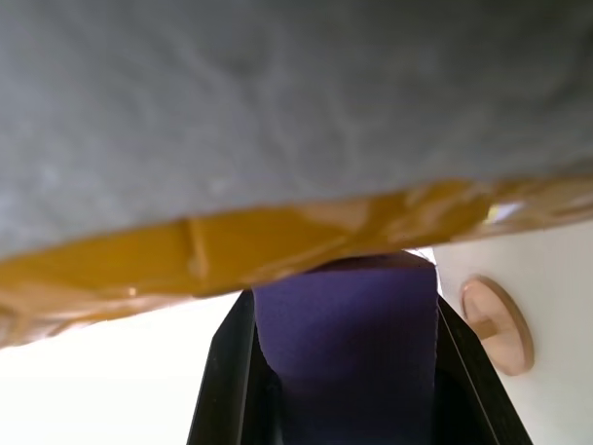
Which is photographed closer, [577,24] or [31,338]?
[577,24]

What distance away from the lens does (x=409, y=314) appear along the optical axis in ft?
0.200

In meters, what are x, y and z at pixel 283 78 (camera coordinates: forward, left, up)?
(0.046, 0.002, 0.017)

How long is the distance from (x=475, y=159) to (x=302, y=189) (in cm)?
2.4

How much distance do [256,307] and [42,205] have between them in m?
0.034

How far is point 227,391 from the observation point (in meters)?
0.062

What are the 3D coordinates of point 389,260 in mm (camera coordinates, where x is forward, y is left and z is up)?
(62, -15, -6)

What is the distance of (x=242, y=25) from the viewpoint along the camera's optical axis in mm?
43

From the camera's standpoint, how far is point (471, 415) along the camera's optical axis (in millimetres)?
61

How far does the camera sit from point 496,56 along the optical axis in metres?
0.046

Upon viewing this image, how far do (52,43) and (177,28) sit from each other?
14 millimetres

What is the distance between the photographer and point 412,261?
0.062 metres

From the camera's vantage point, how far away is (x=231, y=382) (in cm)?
6.3

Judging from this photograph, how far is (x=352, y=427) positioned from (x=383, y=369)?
0.039 ft

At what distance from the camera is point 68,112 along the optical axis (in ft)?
0.149

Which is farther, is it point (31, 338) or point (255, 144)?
point (31, 338)

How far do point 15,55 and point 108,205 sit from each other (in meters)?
0.020

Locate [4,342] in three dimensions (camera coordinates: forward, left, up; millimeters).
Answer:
(69, 53, -22)

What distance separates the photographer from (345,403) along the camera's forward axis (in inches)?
2.53

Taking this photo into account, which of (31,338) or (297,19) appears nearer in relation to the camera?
(297,19)

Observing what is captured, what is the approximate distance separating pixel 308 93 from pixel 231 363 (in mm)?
46
